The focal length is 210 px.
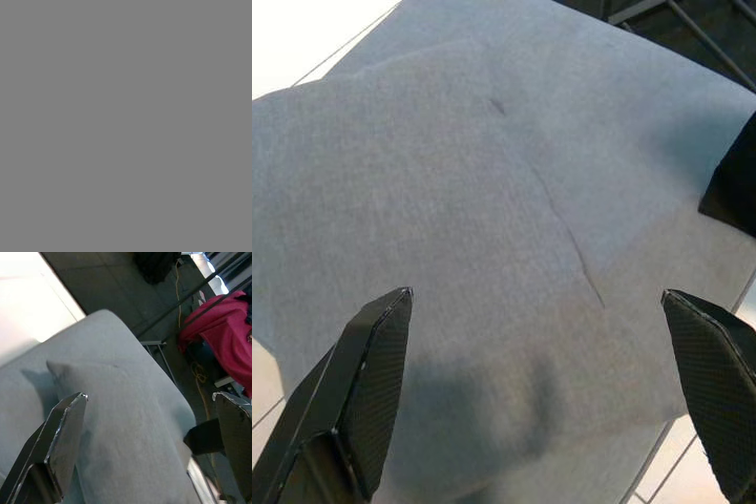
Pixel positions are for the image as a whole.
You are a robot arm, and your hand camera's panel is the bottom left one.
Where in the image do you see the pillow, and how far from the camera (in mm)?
[113, 425], 378 mm

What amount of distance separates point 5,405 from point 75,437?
33.6 centimetres

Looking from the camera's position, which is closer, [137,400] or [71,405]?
[71,405]

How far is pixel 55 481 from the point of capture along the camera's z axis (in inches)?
2.97

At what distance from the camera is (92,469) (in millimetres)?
332

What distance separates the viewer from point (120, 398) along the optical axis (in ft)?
1.373

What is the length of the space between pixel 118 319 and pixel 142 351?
13.9 cm

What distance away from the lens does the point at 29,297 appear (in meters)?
0.984

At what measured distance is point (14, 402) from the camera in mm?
388

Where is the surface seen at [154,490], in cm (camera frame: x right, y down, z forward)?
(4.8, 19.4, 36.6)

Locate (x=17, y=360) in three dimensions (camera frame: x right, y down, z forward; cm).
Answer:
(-21.4, -3.4, 43.1)

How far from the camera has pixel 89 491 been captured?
1.068ft

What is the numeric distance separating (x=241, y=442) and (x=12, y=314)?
3.282 feet

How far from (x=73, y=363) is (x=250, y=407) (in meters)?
0.355

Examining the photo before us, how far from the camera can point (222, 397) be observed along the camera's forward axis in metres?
0.107

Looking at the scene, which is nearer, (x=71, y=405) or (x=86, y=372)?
(x=71, y=405)

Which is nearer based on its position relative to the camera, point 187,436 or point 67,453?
point 67,453

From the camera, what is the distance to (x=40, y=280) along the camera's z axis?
1081mm
